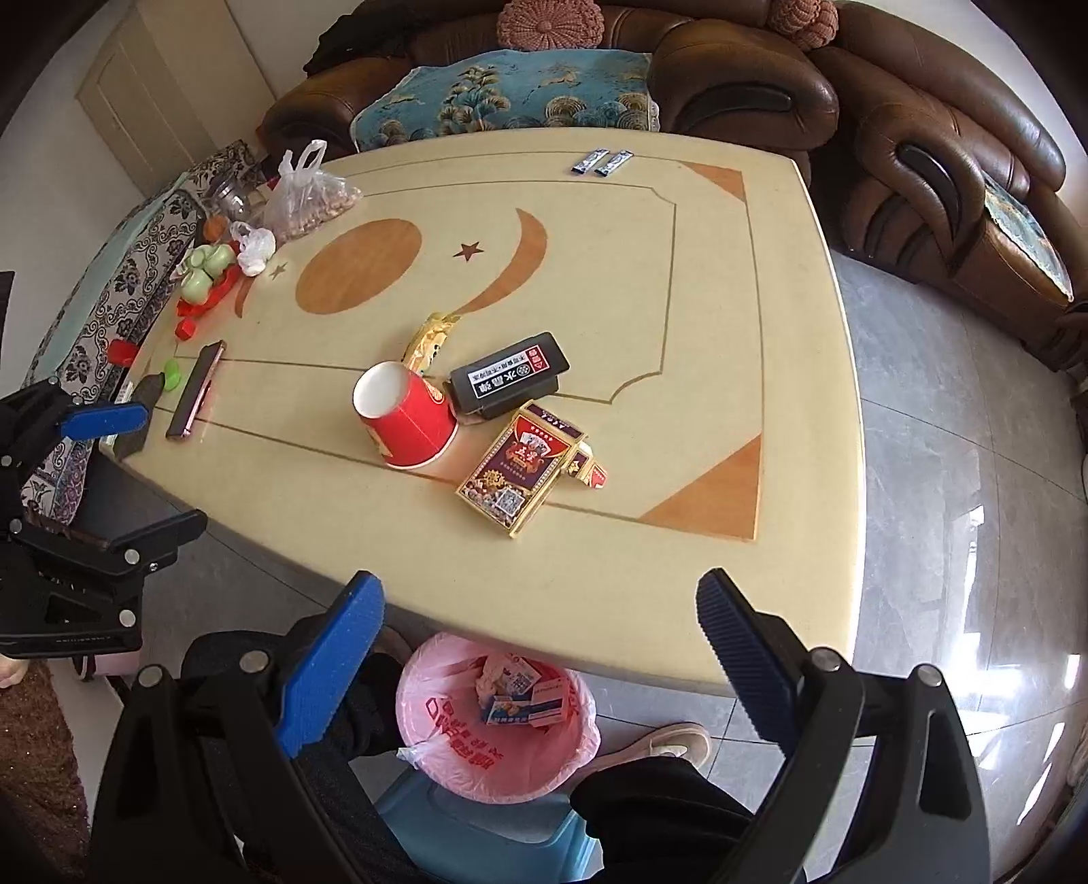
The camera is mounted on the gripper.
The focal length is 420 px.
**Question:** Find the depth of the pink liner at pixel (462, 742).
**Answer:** approx. 52.8 cm

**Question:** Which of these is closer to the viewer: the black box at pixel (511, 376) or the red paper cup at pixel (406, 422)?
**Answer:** the red paper cup

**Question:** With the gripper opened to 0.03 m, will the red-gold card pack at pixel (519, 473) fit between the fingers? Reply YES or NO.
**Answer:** NO

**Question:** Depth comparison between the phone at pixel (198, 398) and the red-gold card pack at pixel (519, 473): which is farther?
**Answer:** the phone

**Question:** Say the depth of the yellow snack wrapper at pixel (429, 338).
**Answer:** approx. 38.3 cm

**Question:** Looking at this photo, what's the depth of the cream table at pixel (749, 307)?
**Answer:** approx. 38.2 cm

